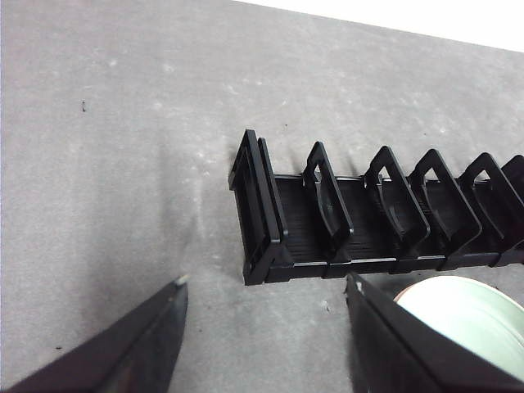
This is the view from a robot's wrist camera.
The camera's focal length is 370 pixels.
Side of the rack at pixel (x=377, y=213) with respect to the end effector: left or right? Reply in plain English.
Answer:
To reach the rack at pixel (x=377, y=213), the hand has to go right.
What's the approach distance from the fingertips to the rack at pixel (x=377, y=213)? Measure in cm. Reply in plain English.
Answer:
Moving straight along its axis, the tool tip reaches the level of the rack at pixel (x=377, y=213) after 28.1 centimeters.
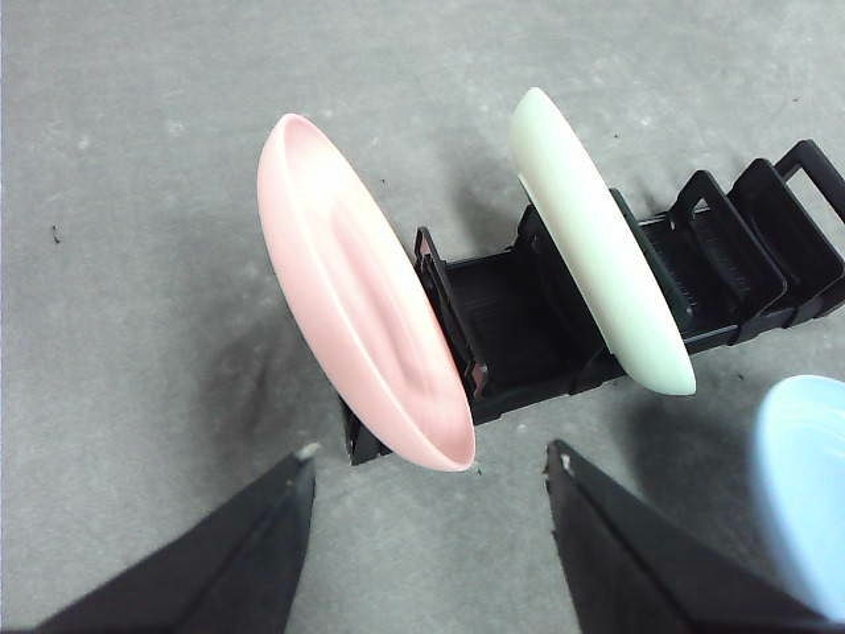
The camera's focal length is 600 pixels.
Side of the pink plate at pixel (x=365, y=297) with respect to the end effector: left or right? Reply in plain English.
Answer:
To reach the pink plate, the hand has to go left.
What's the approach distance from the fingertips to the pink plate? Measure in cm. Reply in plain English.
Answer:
Moving straight along its axis, the tool tip reaches the level of the pink plate after 24.4 centimeters.
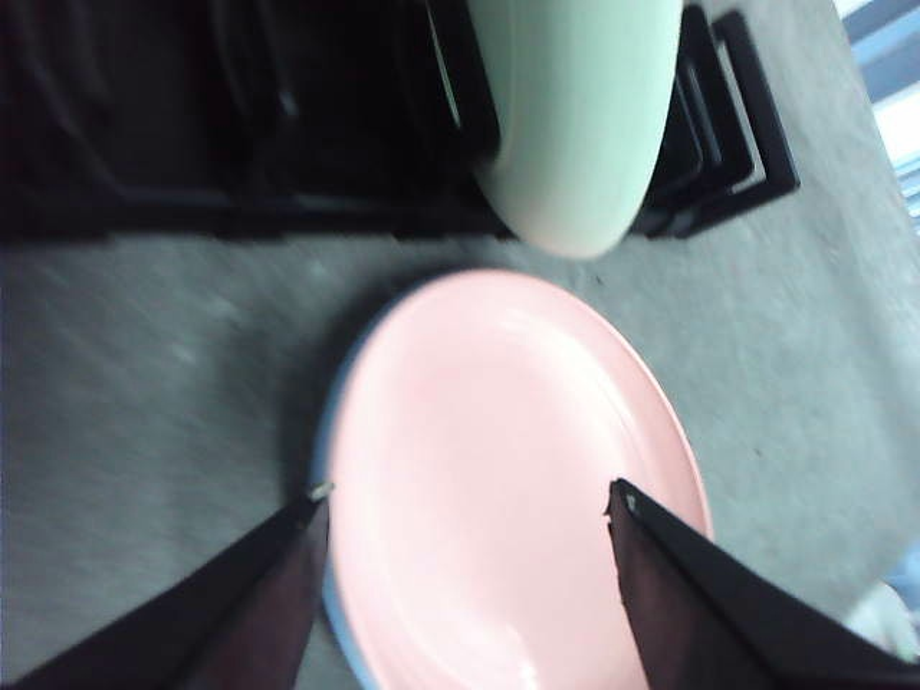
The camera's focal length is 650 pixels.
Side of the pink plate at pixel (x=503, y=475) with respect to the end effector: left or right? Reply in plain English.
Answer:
To reach the pink plate at pixel (x=503, y=475), the hand has to go right.
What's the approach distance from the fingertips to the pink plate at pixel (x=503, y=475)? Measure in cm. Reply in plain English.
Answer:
Moving straight along its axis, the tool tip reaches the level of the pink plate at pixel (x=503, y=475) after 14.7 centimeters.
